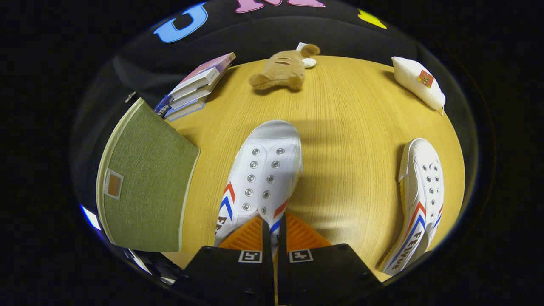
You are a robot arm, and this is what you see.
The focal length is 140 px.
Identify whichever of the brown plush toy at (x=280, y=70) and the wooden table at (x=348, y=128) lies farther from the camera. brown plush toy
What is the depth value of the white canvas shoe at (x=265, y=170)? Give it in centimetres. 14.2
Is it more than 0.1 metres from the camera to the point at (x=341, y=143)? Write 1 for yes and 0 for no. 1
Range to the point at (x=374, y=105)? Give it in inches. 8.3
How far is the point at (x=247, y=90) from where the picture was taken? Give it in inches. 13.0
